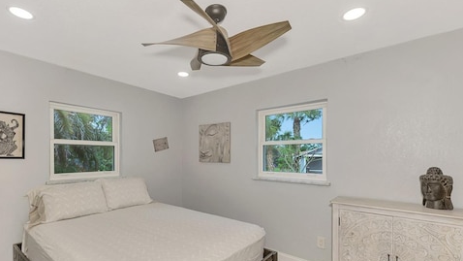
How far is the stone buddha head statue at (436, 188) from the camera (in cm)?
187.5
